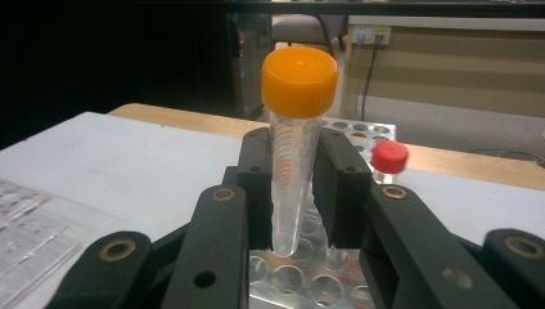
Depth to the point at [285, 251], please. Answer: Approx. 138 mm.
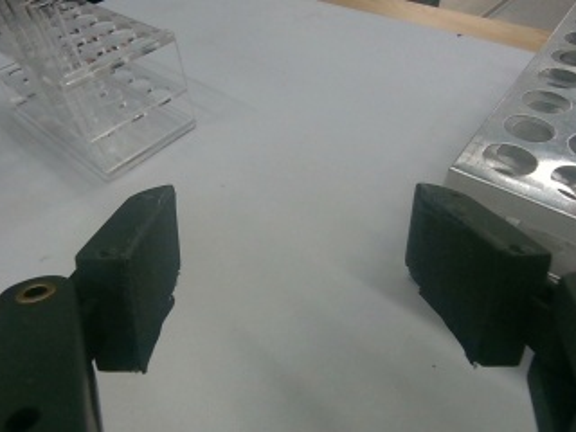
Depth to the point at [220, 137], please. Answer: Approx. 286 mm.
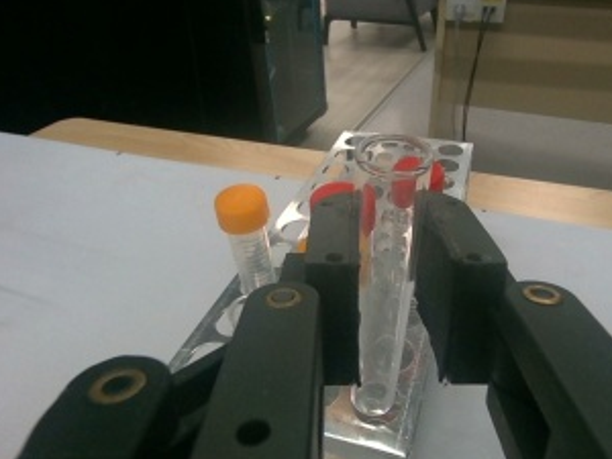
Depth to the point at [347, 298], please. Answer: Approx. 79 mm.
